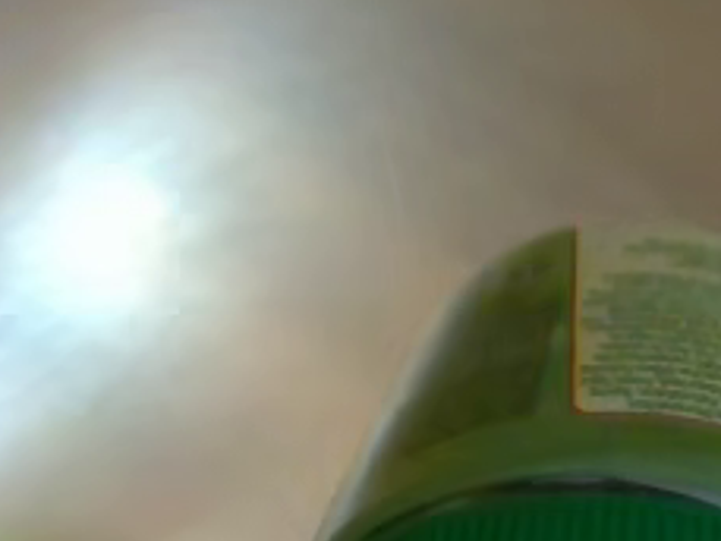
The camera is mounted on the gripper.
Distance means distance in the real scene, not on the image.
How far is it from pixel [67, 334] over to pixel [17, 42]? 0.095 m
how far pixel [86, 366] from pixel [571, 492] 0.307 m
Need depth of pixel [14, 218] from the camera. 0.373 m
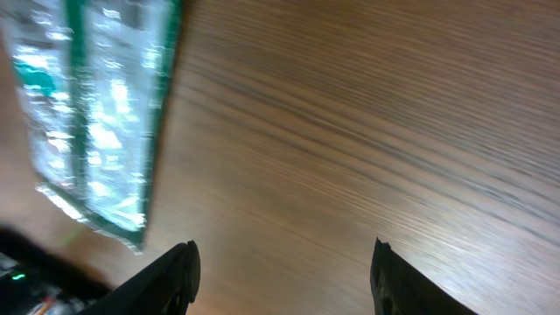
How far is it from pixel [59, 130] over to pixel [233, 250]? 0.175 m
how far pixel [333, 219] from pixel [259, 285] 0.113 m
Need depth of pixel [59, 130] from the camera. 0.230 m
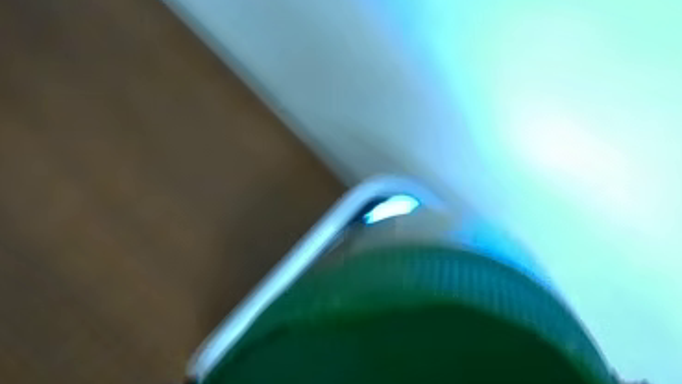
How far is it from pixel [235, 43] over to pixel [226, 287]? 0.156 m
how far pixel [596, 240] from pixel [440, 360] 0.246 m
Need depth of pixel [485, 13] from the camera. 0.251 m
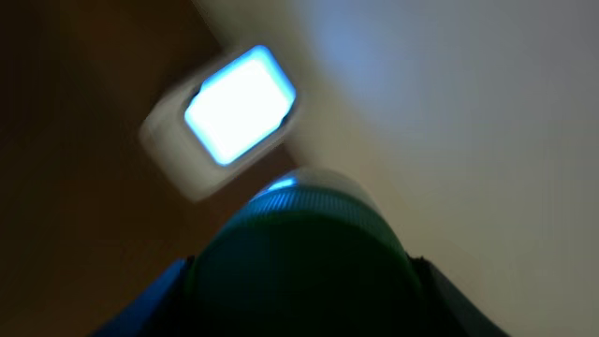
How far is it from pixel [389, 66] over to pixel [265, 49]? 0.122 m
how far pixel [74, 16] from pixel [488, 15] 0.350 m
Need depth of pixel [488, 15] from the camera. 0.184 m
